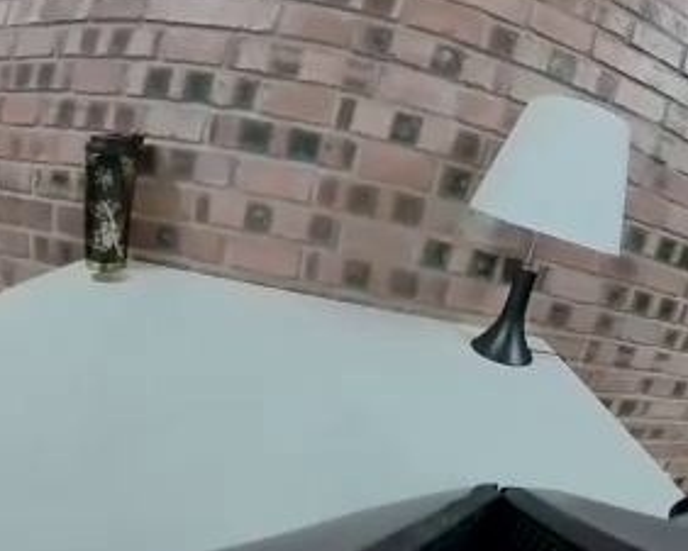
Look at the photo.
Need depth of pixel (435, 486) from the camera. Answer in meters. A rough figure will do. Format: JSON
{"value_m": 0.25}
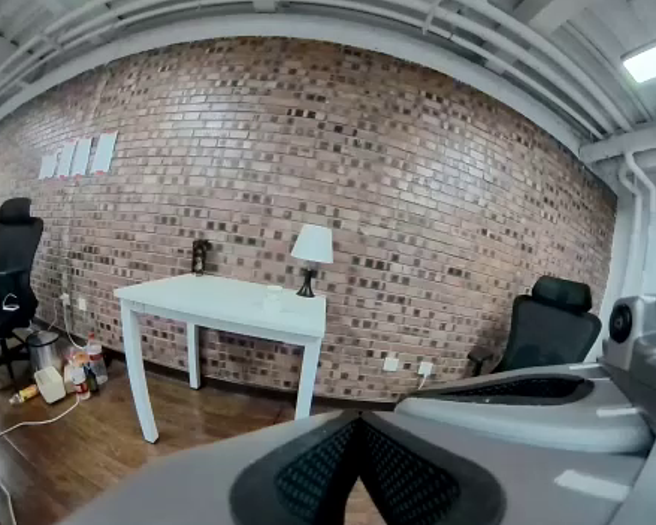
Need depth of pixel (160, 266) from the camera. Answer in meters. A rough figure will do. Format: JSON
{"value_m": 1.30}
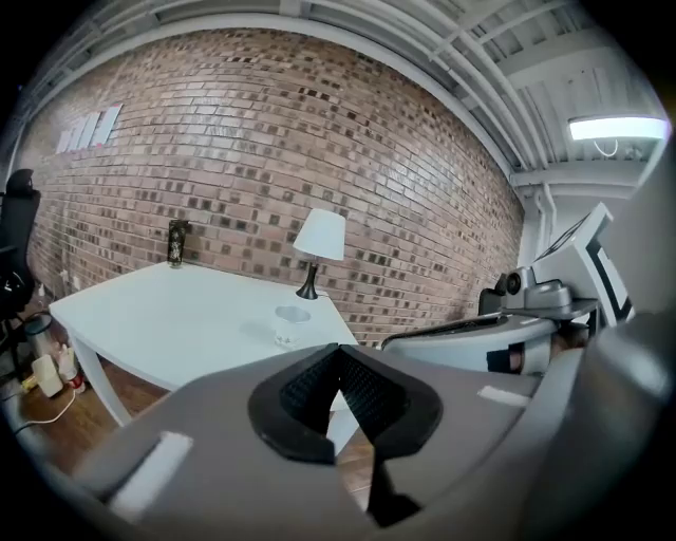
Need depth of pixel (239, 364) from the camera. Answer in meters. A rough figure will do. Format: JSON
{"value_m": 0.24}
